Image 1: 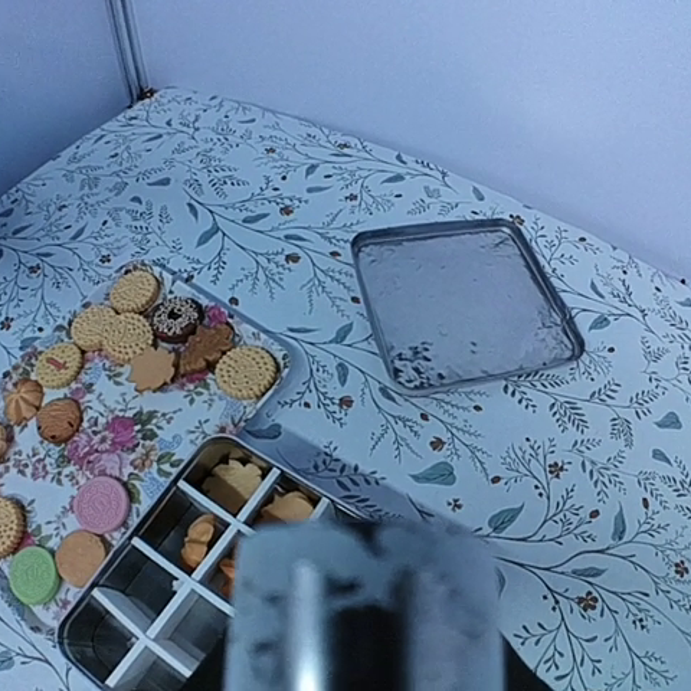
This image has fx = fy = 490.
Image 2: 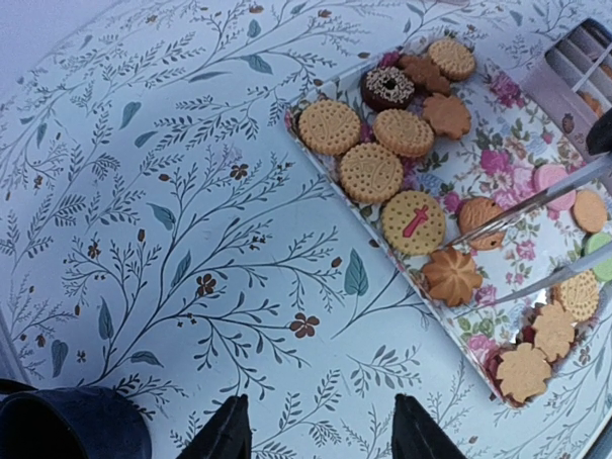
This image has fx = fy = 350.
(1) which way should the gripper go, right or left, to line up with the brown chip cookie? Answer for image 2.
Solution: right
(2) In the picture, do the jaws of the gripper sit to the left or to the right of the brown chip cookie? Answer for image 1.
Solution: right
